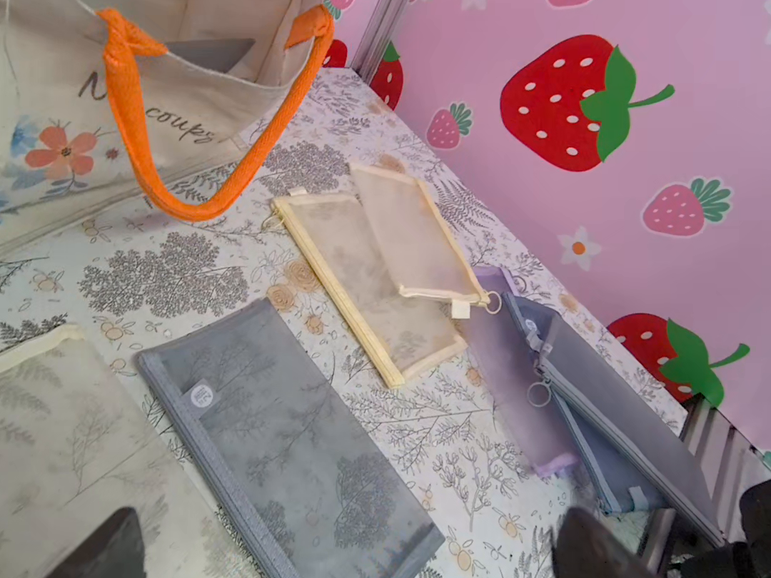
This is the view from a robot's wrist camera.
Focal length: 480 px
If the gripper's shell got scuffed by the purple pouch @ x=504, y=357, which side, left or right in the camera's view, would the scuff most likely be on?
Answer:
right
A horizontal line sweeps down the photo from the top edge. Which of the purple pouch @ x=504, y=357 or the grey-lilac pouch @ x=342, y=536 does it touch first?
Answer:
the purple pouch
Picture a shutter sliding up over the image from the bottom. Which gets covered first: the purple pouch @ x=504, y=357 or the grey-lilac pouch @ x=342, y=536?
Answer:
the grey-lilac pouch
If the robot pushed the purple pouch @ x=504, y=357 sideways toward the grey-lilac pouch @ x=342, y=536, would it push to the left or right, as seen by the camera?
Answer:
left
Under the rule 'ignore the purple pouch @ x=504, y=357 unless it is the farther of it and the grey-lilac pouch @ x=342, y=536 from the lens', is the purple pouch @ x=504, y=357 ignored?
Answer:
no
